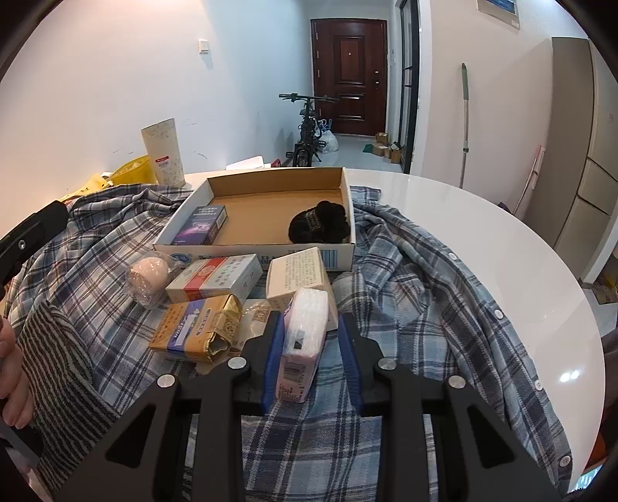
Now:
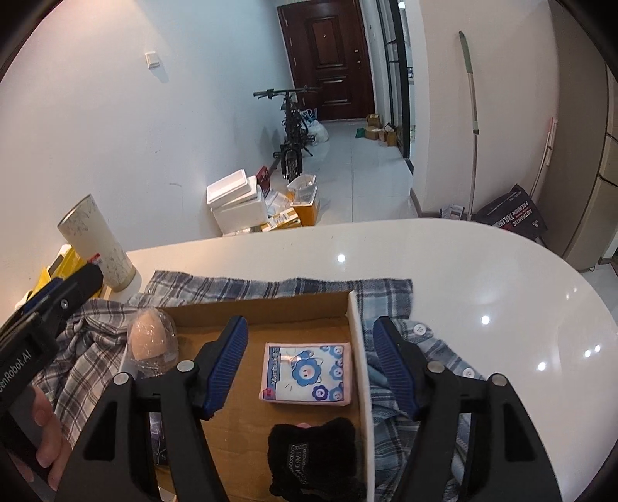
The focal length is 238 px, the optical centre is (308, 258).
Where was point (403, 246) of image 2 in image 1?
[378, 179]
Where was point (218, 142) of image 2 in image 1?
[242, 131]
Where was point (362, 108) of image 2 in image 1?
[373, 126]
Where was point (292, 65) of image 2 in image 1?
[315, 76]
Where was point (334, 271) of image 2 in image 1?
hidden
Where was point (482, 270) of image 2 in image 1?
[429, 195]
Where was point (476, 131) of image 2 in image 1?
[466, 150]
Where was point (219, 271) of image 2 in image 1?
hidden
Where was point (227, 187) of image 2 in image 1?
[245, 167]
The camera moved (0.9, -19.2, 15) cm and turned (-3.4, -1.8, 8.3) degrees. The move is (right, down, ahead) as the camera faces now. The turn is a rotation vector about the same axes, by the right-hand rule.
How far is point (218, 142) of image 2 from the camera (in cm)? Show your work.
In image 1: (242, 131)
Lens distortion: too large to triangulate
Depth: about 134.3 cm
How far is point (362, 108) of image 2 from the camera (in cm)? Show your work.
In image 1: (373, 126)
Lens distortion: too large to triangulate
Depth: about 311.2 cm
